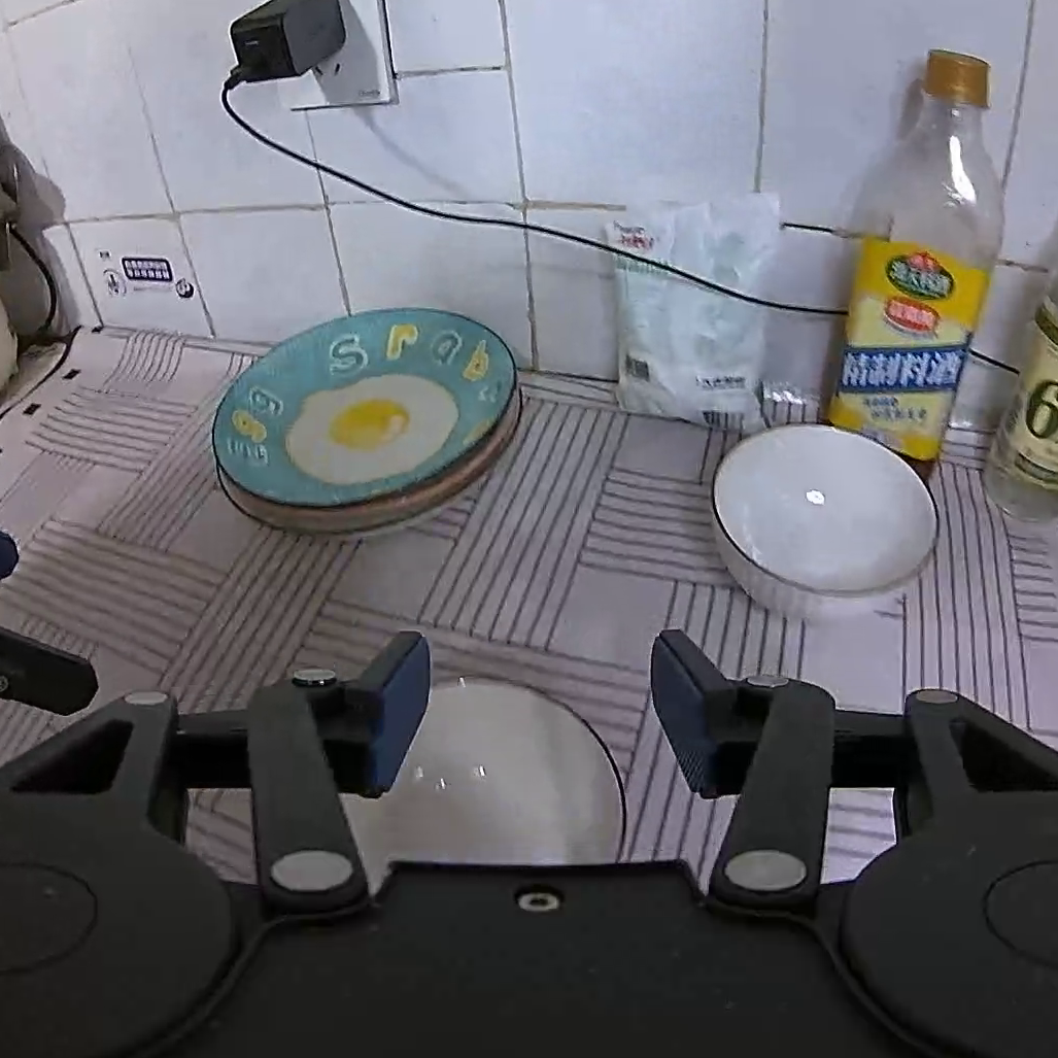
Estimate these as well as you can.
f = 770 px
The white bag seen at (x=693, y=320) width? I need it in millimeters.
Around 90 mm
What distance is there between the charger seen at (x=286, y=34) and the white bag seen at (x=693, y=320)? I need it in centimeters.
Around 28.9 cm
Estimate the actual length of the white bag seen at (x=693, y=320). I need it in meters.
Around 0.135 m
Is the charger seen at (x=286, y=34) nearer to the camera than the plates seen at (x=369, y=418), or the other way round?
The charger
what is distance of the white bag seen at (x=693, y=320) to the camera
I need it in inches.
Around 17.3 in
